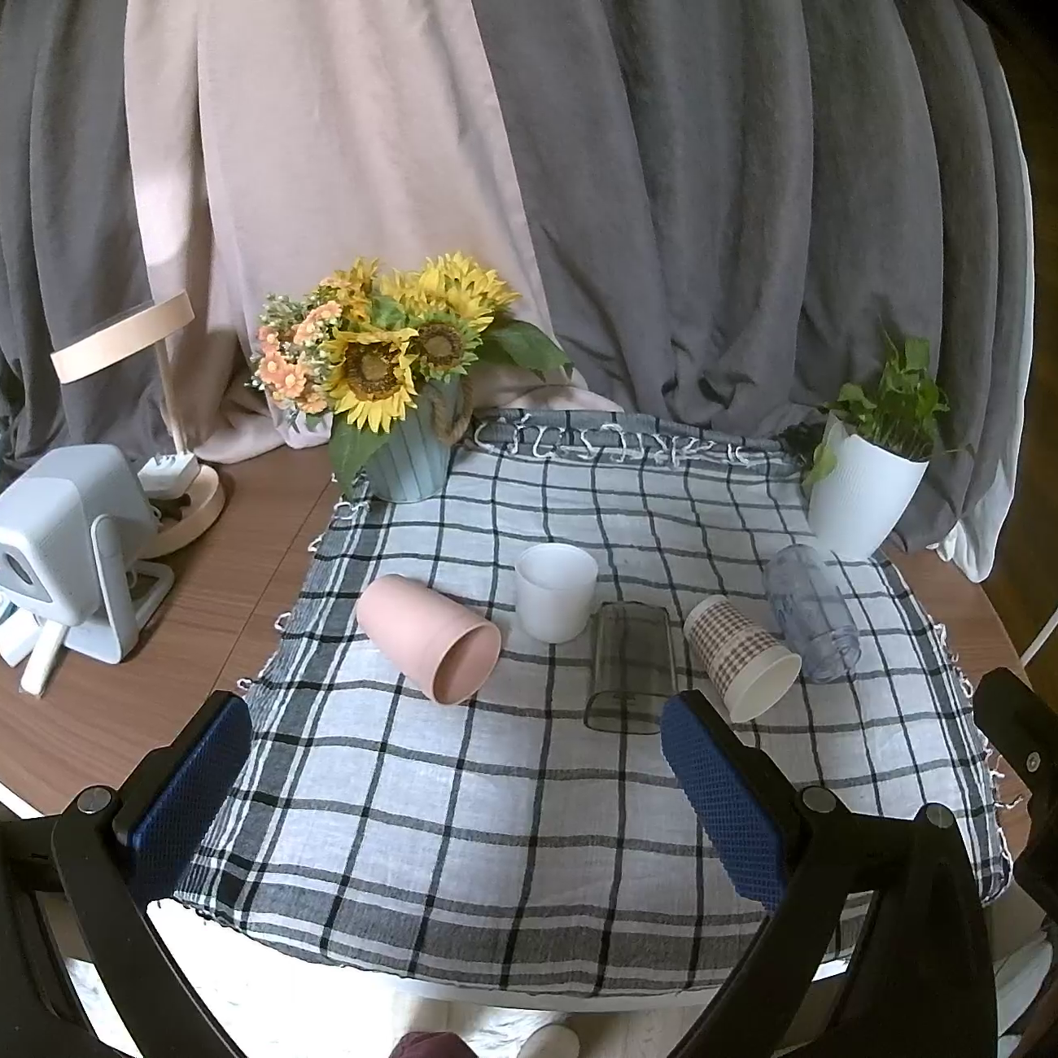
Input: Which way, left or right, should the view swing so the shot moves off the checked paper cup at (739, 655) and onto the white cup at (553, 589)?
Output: left
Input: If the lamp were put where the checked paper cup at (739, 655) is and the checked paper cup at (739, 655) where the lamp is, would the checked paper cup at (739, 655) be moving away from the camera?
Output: yes
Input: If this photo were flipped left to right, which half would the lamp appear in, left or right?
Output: right
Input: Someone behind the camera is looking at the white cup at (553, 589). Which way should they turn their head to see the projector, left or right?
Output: left
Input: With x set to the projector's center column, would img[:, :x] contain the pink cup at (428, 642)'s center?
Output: no
